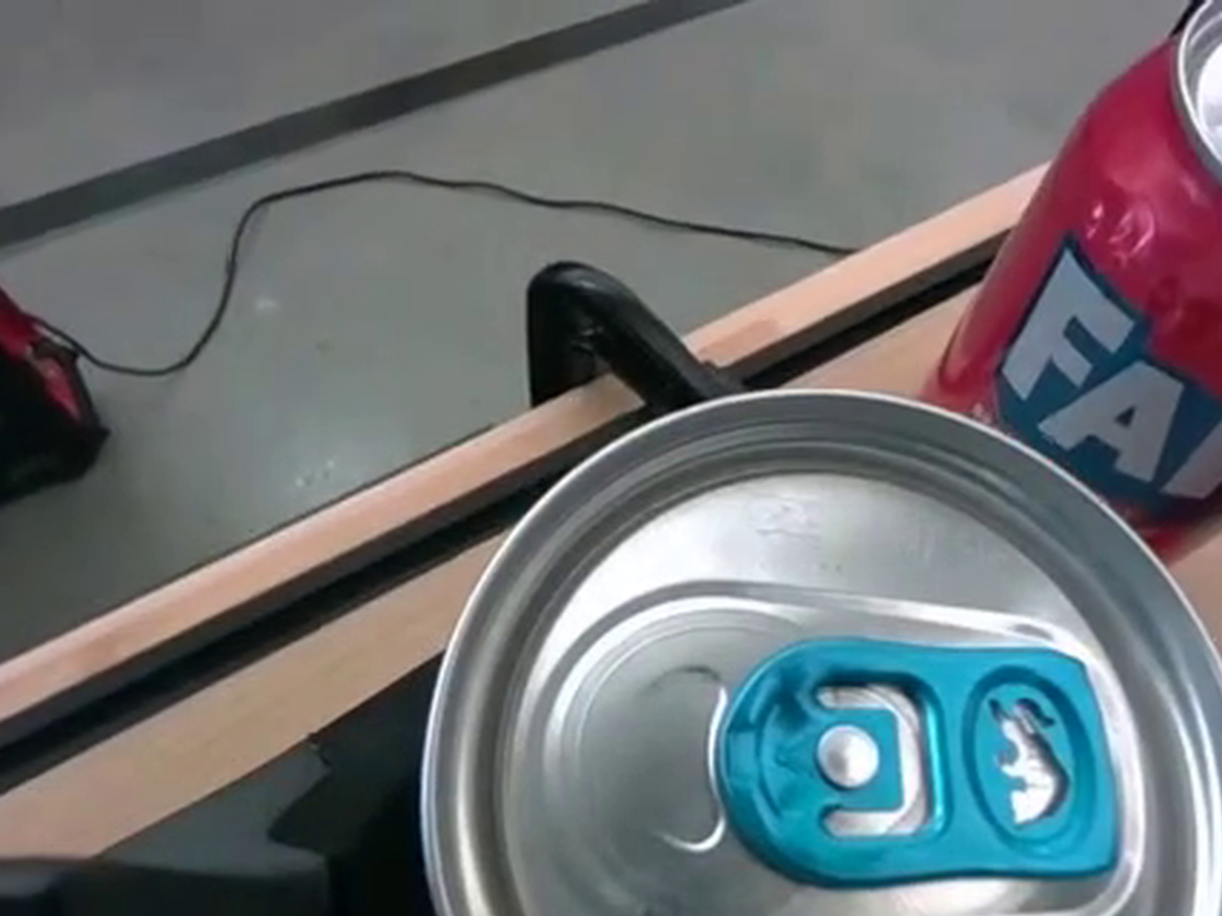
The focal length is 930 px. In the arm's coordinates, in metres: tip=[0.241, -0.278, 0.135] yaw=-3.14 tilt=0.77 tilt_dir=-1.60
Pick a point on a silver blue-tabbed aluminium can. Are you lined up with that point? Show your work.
Silver blue-tabbed aluminium can: at (842, 774)
Spot straight below the gripper: (773, 668)
Error right in the picture ≈ -0.001 m
Error up in the picture ≈ -0.018 m
Picture right, in the arm's axes = (cos(yaw), sin(yaw)) = (cos(-3.14), sin(-3.14)) = (-1.000, -0.002)
Picture up, in the arm's axes = (-sin(yaw), cos(yaw)) = (0.002, -1.000)
Move = error right × picture right + error up × picture up = -0.001 × (-1.000, -0.002) + (-0.018) × (0.002, -1.000) = (0.001, 0.018) m
Target = tip + move = (0.241, -0.278) + (0.001, 0.018) = (0.242, -0.260) m
Length of the move = √(0.001² + 0.018²) = 0.018 m
Lined up (within 0.02 m)? 0.018 < 0.02, so yes
